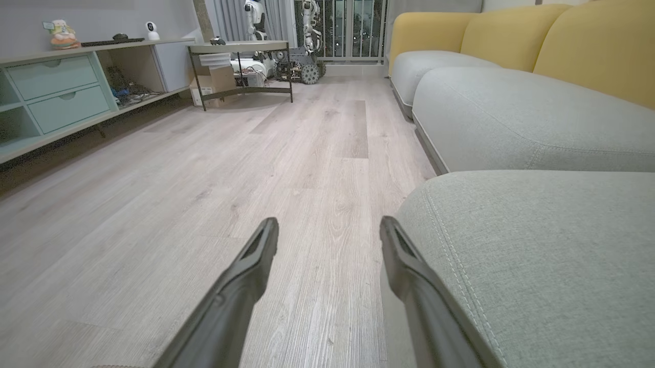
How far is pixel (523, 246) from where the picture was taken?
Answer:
Roughly 0.8 feet.
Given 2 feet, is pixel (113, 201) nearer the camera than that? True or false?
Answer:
False.
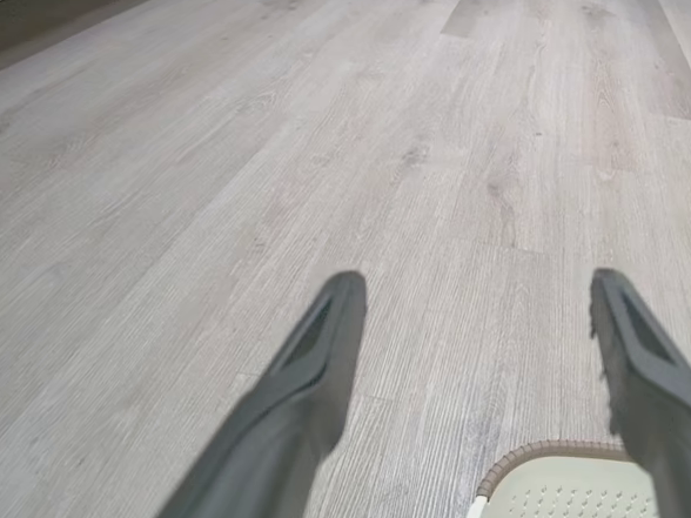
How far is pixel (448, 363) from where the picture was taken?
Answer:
Roughly 2.3 feet.
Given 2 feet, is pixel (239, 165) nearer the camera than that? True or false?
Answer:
False.
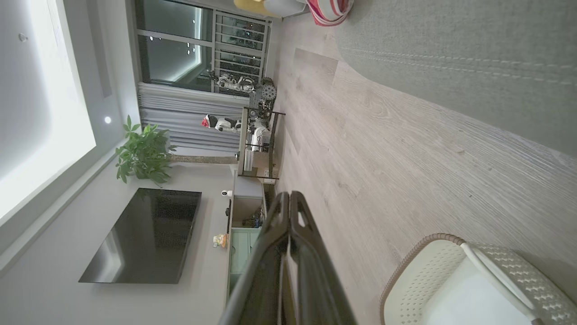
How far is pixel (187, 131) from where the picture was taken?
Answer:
Roughly 12.8 feet.
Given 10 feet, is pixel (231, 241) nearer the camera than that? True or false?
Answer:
True.
